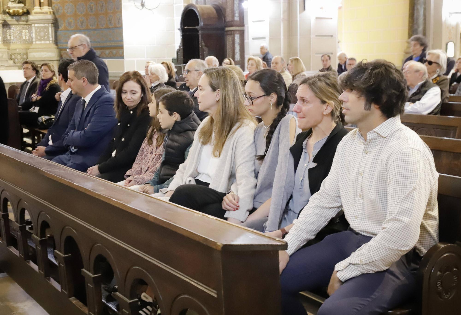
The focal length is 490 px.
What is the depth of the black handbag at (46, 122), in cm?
591.8
